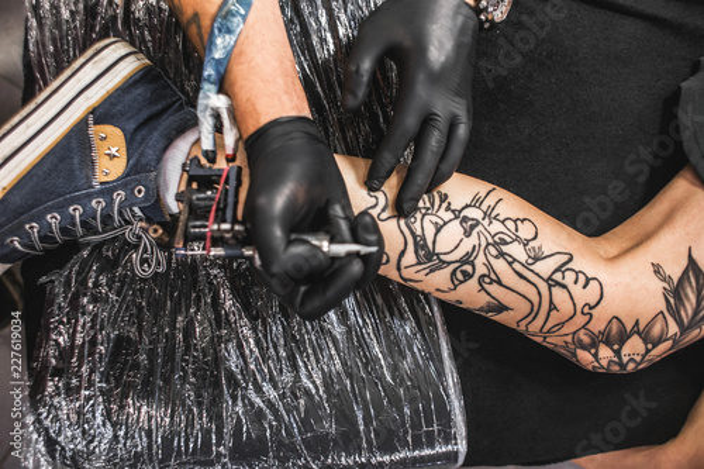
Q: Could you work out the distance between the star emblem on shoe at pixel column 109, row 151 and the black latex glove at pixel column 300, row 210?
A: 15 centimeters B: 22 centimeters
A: B
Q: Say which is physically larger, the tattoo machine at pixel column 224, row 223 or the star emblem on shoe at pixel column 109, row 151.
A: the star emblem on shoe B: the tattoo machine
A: B
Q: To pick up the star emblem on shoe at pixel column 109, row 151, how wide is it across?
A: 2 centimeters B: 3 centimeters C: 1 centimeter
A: B
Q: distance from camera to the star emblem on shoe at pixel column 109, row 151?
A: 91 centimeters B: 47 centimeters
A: B
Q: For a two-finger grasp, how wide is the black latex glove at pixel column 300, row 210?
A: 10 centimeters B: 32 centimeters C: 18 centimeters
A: A
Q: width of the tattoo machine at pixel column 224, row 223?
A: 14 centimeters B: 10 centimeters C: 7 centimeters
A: C
